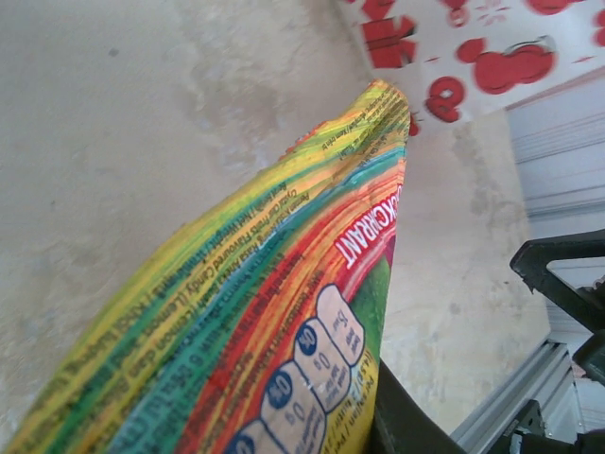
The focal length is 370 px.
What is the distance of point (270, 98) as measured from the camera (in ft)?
0.991

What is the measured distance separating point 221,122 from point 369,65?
203mm

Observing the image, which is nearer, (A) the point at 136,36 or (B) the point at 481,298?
(A) the point at 136,36

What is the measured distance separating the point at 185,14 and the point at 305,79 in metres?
0.114

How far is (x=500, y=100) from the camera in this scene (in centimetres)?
33.7

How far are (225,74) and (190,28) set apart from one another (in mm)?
38

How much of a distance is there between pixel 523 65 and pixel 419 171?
155 millimetres

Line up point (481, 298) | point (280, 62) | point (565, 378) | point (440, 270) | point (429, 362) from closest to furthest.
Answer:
1. point (280, 62)
2. point (429, 362)
3. point (440, 270)
4. point (481, 298)
5. point (565, 378)

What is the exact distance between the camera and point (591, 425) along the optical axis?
669 mm

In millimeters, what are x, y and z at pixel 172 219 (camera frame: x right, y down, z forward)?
(-80, -3, 233)

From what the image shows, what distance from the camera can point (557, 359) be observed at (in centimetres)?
64.7

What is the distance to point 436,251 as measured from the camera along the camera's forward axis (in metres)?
0.434

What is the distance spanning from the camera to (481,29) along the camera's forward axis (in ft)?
0.983

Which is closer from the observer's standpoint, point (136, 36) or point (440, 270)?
point (136, 36)

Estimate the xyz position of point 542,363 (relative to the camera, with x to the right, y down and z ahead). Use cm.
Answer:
(40.3, 23.0, 60.4)

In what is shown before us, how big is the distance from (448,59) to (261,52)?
16.9 centimetres

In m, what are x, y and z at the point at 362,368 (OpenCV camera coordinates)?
(0.012, 0.027, 0.070)

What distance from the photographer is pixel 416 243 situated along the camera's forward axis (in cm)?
40.9

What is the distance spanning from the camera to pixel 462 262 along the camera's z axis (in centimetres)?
47.3

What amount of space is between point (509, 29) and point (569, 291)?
8.85 inches

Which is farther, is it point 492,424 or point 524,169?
point 524,169

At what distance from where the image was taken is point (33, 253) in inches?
7.25

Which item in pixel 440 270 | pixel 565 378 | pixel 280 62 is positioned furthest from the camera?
pixel 565 378
